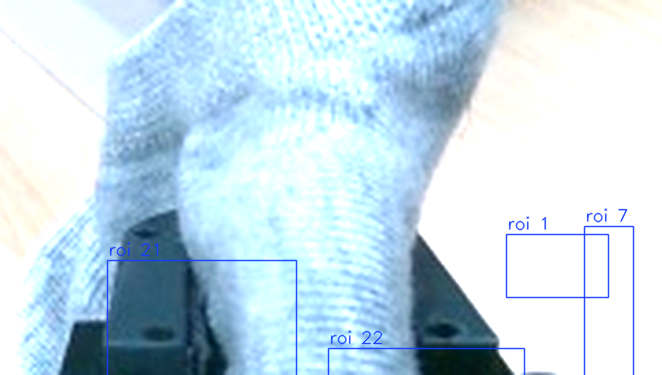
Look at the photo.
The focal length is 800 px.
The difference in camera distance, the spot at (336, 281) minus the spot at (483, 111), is -192 millimetres.
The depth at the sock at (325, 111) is 85 millimetres.
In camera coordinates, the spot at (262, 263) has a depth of 76 millimetres.
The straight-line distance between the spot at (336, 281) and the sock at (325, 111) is 20 millimetres.
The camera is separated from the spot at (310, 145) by 82 millimetres.
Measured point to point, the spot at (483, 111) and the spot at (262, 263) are 199 millimetres apart.
